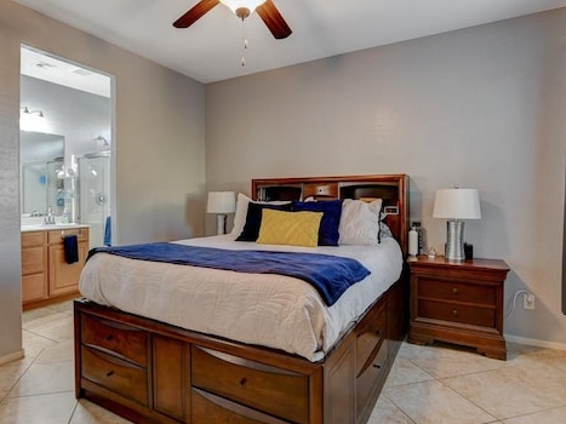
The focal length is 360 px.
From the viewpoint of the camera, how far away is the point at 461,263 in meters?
3.03

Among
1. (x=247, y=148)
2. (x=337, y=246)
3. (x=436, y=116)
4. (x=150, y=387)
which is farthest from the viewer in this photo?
(x=247, y=148)

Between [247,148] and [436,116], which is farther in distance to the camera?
[247,148]

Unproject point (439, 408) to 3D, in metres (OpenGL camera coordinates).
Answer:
(0.90, -1.14, -2.19)

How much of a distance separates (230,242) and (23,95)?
139 inches

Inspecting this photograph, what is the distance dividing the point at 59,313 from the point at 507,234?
4.48 meters

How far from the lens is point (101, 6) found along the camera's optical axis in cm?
267

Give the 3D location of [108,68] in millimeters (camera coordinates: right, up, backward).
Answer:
(-1723, 1415, -3318)

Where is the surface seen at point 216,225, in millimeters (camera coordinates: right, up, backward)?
(-899, -181, -4675)

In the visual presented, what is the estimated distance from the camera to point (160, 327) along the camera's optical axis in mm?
1794

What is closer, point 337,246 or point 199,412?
point 199,412

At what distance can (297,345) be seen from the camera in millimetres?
1451

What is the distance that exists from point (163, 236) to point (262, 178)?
137cm

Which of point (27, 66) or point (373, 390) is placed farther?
point (27, 66)

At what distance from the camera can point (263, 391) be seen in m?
1.54

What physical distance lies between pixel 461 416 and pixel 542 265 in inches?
65.7

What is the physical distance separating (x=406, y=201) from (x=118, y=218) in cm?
282

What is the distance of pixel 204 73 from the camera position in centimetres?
426

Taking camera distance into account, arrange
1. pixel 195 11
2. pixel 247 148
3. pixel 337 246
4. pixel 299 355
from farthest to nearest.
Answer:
1. pixel 247 148
2. pixel 337 246
3. pixel 195 11
4. pixel 299 355

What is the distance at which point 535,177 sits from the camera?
3.14 metres

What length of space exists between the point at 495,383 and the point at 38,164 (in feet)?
17.3

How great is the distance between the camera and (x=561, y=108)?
10.00 ft

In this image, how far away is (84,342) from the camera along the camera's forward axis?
6.90 ft
